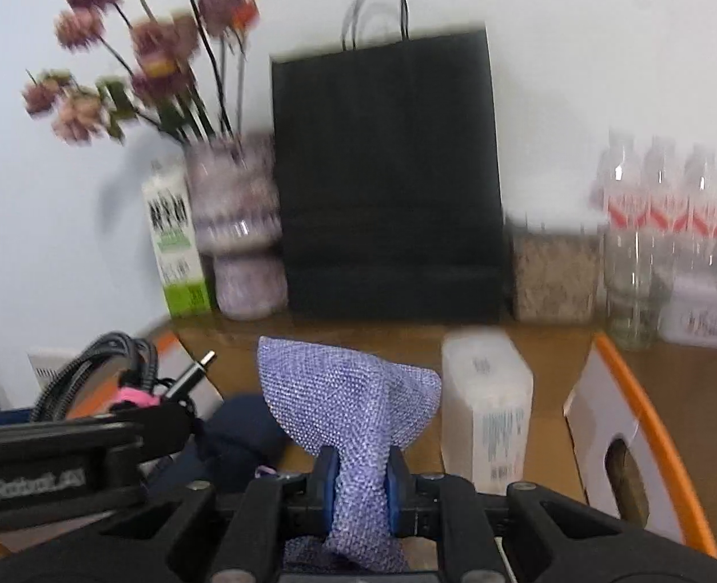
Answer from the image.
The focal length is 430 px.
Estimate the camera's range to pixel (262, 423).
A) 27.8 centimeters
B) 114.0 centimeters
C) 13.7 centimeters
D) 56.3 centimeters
A
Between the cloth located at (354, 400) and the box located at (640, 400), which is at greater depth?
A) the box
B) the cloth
A
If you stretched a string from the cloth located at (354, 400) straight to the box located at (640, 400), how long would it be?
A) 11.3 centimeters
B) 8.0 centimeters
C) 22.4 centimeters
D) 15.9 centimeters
D
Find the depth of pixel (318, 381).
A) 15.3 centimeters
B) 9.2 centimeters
A
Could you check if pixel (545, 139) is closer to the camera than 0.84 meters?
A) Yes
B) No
A
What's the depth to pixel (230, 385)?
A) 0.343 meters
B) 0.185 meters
A
